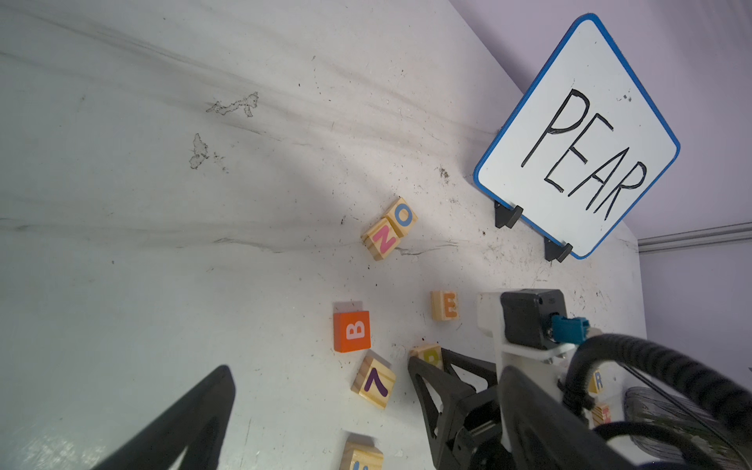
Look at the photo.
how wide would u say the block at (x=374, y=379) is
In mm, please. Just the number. 34
